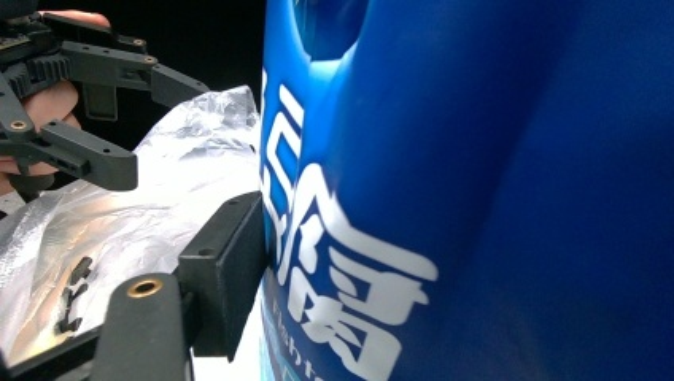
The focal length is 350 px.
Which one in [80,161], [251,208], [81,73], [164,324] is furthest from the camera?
[81,73]

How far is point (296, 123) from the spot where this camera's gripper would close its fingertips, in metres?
0.05

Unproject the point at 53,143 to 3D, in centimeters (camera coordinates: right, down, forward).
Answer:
(-12.7, -2.1, 15.4)

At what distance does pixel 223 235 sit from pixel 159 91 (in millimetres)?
173

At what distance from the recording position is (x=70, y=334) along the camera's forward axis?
6.72 inches

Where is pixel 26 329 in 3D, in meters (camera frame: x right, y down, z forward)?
(-0.144, 0.065, 0.160)

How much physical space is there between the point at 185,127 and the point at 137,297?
0.477ft

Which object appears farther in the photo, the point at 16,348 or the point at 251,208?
the point at 16,348

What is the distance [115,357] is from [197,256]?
0.02 meters

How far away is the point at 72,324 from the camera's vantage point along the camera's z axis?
0.17 metres

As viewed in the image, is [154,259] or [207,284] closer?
[207,284]

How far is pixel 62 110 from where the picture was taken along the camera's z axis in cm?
20.5

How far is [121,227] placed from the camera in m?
0.21

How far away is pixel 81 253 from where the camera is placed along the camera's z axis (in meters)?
0.19

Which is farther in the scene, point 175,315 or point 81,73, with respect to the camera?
point 81,73

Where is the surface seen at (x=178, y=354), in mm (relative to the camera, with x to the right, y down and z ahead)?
(-25, 26, 55)

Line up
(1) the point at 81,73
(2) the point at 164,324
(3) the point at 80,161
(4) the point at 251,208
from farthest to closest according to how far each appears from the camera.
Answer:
(1) the point at 81,73 > (3) the point at 80,161 > (4) the point at 251,208 > (2) the point at 164,324

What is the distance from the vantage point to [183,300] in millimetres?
72

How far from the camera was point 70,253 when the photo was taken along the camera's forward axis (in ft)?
0.59

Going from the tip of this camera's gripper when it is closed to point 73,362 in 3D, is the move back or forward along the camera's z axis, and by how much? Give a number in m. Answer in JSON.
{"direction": "back", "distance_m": 0.049}

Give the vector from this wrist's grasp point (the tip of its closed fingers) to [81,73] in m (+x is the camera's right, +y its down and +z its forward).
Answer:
(-0.158, -0.075, 0.089)

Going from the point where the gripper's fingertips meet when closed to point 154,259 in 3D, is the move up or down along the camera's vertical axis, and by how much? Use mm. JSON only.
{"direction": "down", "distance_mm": 39}

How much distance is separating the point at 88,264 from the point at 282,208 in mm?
170

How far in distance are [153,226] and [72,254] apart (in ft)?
0.15

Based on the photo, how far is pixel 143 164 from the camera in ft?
0.64

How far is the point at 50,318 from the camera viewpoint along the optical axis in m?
0.17
